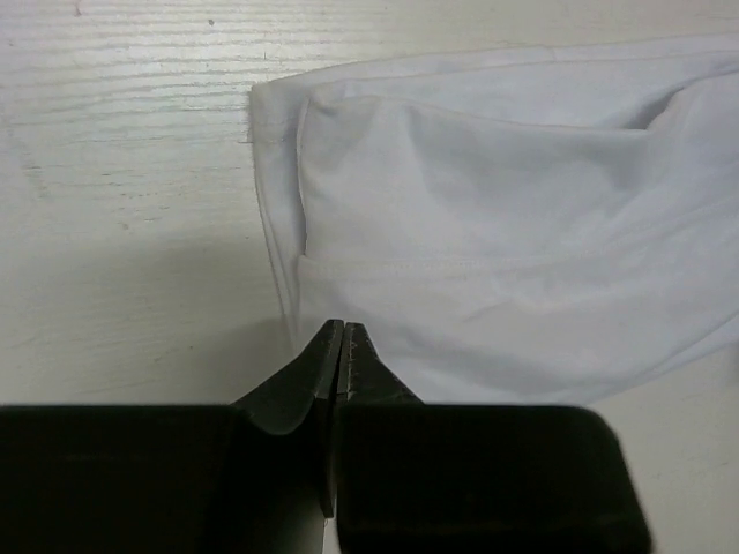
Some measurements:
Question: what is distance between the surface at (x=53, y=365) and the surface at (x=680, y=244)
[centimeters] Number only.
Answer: 31.5

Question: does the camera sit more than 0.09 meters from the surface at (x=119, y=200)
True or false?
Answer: true

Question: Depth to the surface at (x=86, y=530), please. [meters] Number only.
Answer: 0.028

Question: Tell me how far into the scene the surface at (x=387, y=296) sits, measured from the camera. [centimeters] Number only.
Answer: 20.3

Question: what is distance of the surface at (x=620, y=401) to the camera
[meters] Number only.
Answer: 0.272

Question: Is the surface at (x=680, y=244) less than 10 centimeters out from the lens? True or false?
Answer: false

